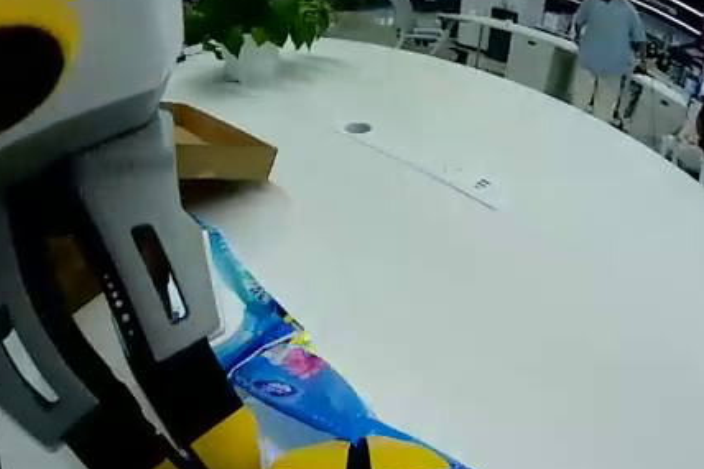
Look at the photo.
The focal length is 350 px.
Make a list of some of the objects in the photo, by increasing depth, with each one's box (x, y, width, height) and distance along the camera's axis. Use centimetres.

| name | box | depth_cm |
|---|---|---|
| brown cardboard box | [48, 235, 54, 78] | 25.1 |
| brown cardboard box | [161, 102, 115, 79] | 28.4 |
| white cabinet | [507, 31, 69, 71] | 214.7 |

